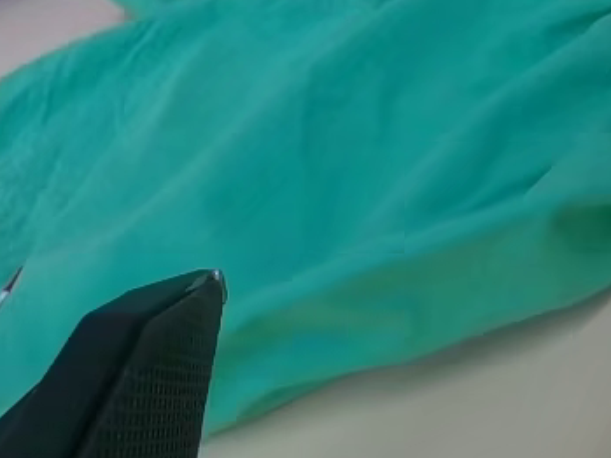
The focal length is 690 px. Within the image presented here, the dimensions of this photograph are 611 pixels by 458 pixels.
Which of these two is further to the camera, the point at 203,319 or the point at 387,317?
the point at 387,317

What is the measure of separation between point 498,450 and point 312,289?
2.20 inches

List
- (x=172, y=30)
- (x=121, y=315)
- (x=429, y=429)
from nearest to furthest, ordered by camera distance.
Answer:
(x=121, y=315), (x=429, y=429), (x=172, y=30)

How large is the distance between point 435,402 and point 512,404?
0.018 meters

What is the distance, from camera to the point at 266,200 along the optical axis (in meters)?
0.217

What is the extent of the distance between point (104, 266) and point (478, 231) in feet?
0.374

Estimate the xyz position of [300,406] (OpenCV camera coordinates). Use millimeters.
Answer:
(-1, 43, 168)

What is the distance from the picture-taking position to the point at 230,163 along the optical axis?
22.5cm

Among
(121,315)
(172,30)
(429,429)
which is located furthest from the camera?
(172,30)

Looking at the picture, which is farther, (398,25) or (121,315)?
(398,25)

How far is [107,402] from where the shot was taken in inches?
2.69

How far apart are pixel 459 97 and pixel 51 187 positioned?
0.165 m

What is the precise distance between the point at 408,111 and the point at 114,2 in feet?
0.875

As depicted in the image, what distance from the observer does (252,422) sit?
0.550 ft

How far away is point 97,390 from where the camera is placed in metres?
0.069

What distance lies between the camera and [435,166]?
19.2cm

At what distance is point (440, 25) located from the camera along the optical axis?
0.254m

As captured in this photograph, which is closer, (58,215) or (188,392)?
(188,392)

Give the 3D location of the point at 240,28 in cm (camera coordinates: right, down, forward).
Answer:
(-2.9, -9.4, 33.0)

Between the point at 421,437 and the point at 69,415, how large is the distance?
4.20 inches

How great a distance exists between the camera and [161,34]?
0.346 meters

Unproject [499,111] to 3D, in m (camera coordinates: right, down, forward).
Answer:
(0.059, -0.036, 0.206)

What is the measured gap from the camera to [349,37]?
24.7 cm
